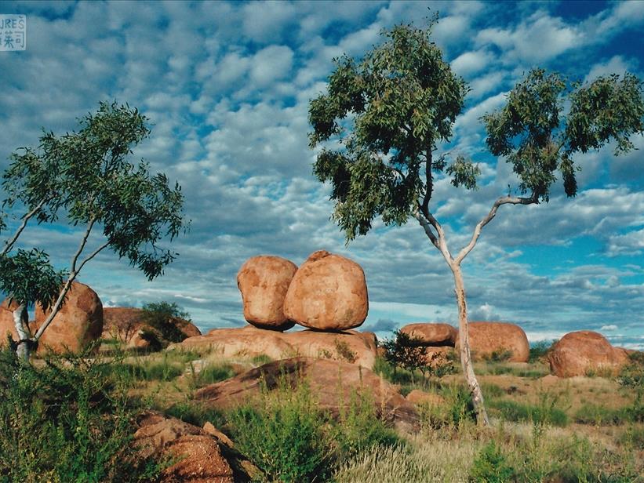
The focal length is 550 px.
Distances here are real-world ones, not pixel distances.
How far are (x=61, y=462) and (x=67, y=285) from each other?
9.55 m

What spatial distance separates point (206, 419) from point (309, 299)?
1691 centimetres

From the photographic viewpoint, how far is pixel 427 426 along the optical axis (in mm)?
10691

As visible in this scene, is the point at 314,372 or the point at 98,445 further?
the point at 314,372

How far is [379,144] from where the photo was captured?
57.9 feet

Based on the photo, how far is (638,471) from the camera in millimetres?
9076

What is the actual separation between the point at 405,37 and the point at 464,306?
8551 mm

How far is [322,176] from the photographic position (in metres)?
19.3

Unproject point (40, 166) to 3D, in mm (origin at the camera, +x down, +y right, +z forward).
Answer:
(-2040, -7662, 14967)

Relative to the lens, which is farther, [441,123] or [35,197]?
[441,123]

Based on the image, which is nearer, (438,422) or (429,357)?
(438,422)

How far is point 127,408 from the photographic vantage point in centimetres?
733

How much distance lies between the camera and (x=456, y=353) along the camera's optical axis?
3464 cm

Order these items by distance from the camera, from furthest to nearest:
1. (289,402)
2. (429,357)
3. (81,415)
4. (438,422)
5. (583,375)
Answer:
(429,357), (583,375), (438,422), (289,402), (81,415)

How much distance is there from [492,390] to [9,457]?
61.8 feet

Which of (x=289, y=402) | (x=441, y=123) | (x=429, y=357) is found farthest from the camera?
(x=429, y=357)

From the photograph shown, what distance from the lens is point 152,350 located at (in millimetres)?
30101

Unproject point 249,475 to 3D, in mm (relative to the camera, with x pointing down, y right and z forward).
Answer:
(2981, -917, 6963)

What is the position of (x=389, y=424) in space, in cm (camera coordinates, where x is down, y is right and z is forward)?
(358, 132, 1065)

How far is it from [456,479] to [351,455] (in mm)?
1523

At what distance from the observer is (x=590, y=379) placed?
2528 centimetres

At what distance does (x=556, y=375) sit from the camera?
2854 centimetres

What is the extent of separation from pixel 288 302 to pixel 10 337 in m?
19.5
